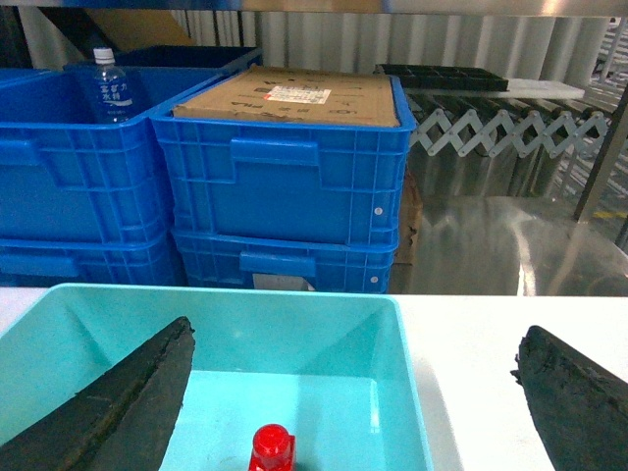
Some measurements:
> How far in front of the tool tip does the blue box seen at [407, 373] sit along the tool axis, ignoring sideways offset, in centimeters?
Approx. 12.1 centimeters.
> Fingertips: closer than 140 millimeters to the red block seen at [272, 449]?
nope
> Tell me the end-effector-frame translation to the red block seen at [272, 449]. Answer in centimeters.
Move the gripper 4.4 centimeters to the left, 19.1 centimeters down and 8.7 centimeters forward.
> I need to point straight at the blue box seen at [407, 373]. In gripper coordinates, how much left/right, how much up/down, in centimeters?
The alignment correction needed for the blue box seen at [407, 373] in the end effector's frame is 5.2 centimeters to the right and 15.0 centimeters down.
